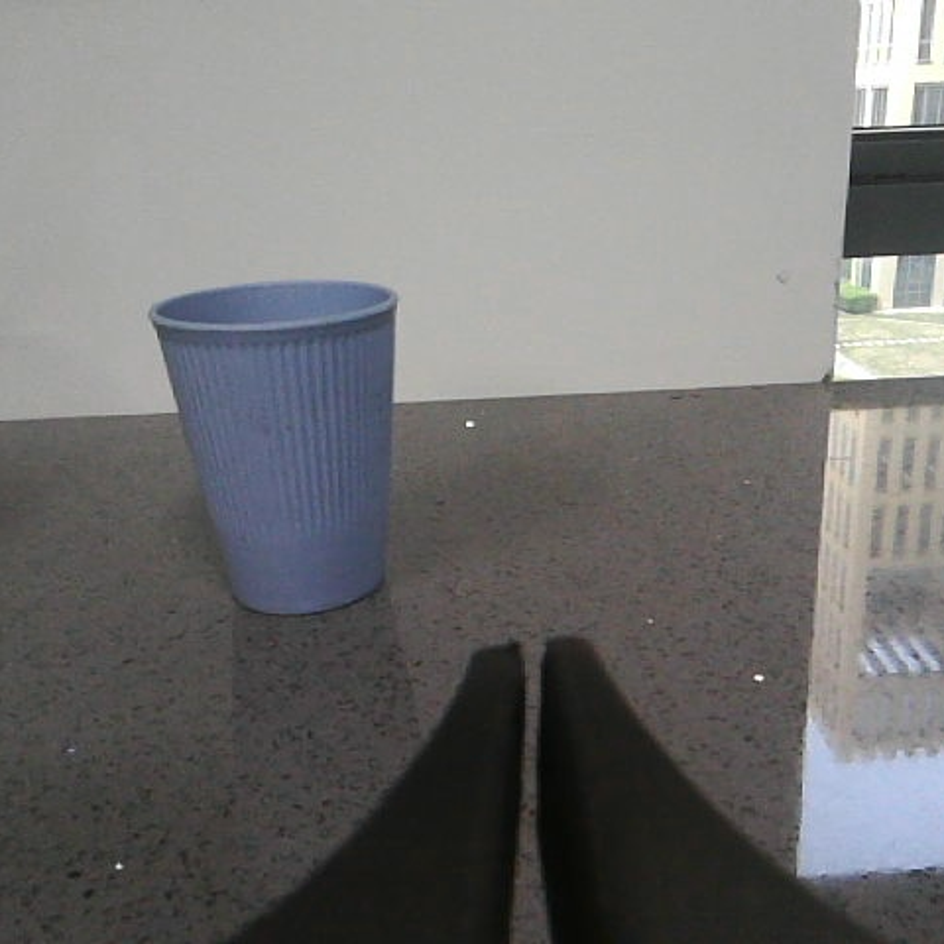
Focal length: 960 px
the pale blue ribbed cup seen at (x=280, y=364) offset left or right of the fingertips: 3.0 inches left
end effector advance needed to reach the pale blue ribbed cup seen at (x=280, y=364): 7.5 inches
